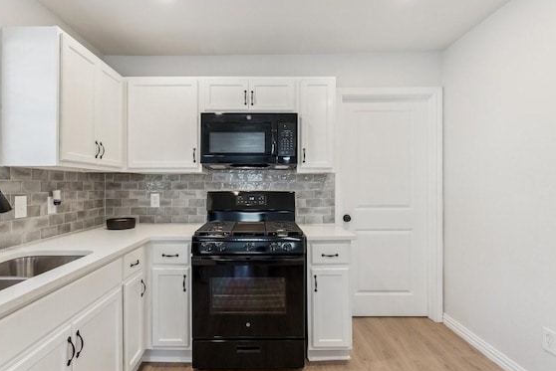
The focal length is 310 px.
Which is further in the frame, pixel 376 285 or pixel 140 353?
pixel 376 285

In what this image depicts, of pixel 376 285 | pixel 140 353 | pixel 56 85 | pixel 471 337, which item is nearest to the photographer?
pixel 56 85

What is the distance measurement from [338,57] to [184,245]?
2151 millimetres

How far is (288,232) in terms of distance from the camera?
2145 mm

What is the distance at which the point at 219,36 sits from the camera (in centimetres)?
252

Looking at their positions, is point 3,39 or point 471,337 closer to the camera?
point 3,39

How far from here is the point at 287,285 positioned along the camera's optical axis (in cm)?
208

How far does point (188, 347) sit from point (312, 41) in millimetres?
2585

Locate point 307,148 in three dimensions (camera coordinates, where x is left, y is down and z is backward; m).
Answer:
(-0.24, -0.30, -2.55)

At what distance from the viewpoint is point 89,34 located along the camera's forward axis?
2503 millimetres

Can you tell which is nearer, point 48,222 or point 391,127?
point 48,222

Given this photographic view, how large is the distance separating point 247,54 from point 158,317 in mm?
2329

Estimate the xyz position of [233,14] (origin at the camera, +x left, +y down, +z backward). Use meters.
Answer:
(0.31, -1.22, -2.20)

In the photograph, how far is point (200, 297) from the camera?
2.08m

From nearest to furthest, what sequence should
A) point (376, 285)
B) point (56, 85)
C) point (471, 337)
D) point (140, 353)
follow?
point (56, 85), point (140, 353), point (471, 337), point (376, 285)

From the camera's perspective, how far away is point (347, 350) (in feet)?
7.30

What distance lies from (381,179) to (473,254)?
97cm

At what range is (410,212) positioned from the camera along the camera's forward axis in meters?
2.94

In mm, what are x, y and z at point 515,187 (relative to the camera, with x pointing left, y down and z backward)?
(-1564, 14, -2023)

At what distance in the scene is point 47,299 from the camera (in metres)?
1.17

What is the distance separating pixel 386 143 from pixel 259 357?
215cm

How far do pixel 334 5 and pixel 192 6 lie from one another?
37.8 inches

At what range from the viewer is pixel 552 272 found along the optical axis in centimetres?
175
